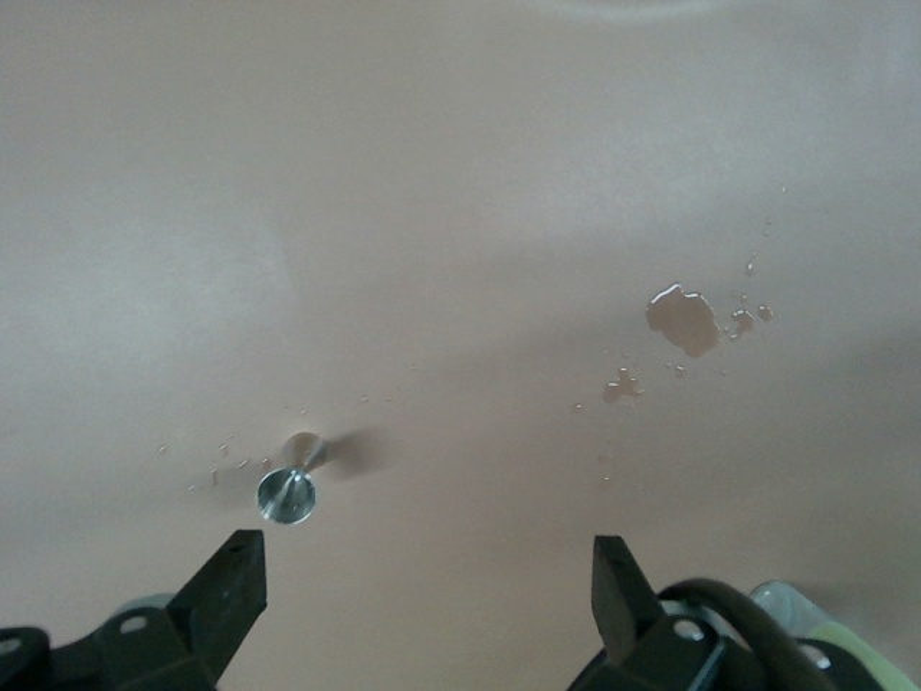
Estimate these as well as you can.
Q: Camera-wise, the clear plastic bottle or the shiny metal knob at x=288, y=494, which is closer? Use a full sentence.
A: Out of the clear plastic bottle and the shiny metal knob at x=288, y=494, closest to the camera is the shiny metal knob.
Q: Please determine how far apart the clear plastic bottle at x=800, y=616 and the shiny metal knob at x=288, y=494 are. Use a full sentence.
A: A straight line from the clear plastic bottle at x=800, y=616 to the shiny metal knob at x=288, y=494 would be 56.5 cm long.
